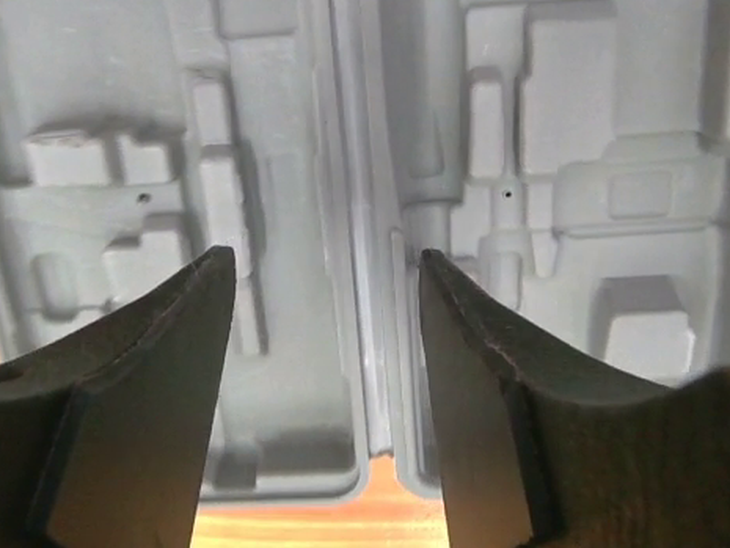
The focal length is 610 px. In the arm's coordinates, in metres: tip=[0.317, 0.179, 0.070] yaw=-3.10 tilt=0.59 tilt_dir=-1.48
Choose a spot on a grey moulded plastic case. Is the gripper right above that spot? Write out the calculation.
Grey moulded plastic case: at (542, 80)
Where the gripper would land: (334, 217)
Error right in the image: about 0.060 m
Error up in the image: about 0.042 m
Image right, in the arm's axes = (cos(yaw), sin(yaw)) = (cos(-3.10), sin(-3.10)) = (-0.999, -0.042)
Image up, in the arm's axes = (-sin(yaw), cos(yaw)) = (0.042, -0.999)
Move = error right * image right + error up * image up = 0.060 * (-0.999, -0.042) + 0.042 * (0.042, -0.999) = (-0.058, -0.044) m
Goal = tip + move = (0.317, 0.179) + (-0.058, -0.044) = (0.259, 0.135) m
Length of the move = sqrt((-0.058)^2 + (-0.044)^2) = 0.073 m
Lined up (within 0.02 m)? 0.073 >= 0.02, so no
